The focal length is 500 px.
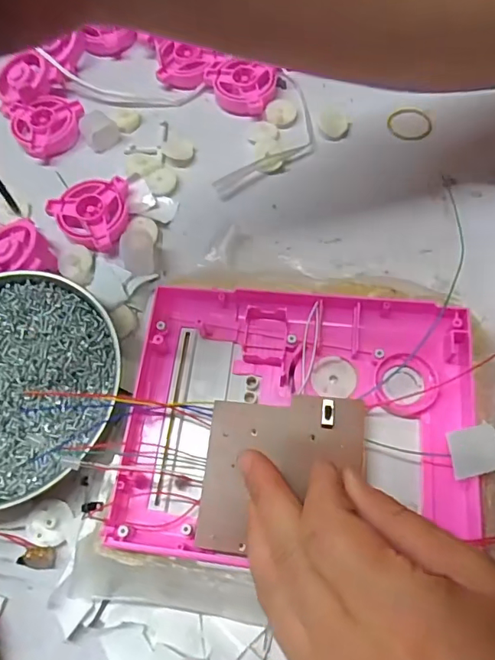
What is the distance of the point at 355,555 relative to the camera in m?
0.163

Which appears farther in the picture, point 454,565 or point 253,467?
point 253,467

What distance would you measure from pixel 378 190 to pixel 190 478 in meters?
0.234

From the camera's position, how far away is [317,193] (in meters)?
0.350

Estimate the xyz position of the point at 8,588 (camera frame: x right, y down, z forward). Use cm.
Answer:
(-12.2, 13.2, 25.5)

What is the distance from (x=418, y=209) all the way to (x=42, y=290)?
0.251 metres

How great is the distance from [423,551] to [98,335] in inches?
7.87

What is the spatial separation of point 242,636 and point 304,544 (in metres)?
0.088

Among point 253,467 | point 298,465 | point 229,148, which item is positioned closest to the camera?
point 253,467

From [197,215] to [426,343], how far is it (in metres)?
0.175

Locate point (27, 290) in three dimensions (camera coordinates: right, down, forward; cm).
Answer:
(-13.4, -2.4, 30.4)

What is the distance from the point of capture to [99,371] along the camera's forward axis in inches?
11.25

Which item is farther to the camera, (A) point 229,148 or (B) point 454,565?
(A) point 229,148

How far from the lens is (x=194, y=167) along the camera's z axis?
1.191ft

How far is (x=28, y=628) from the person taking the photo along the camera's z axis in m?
0.248

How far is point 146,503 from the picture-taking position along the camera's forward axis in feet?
0.788

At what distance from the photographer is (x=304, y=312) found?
0.269m

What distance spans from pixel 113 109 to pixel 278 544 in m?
0.340

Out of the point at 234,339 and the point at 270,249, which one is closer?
the point at 234,339

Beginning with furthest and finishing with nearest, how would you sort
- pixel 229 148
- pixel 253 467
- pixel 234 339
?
pixel 229 148 → pixel 234 339 → pixel 253 467

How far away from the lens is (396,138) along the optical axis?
368mm

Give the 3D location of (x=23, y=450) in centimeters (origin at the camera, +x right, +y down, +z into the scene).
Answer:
(-12.2, 6.6, 27.3)

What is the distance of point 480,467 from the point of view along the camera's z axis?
22.3 cm
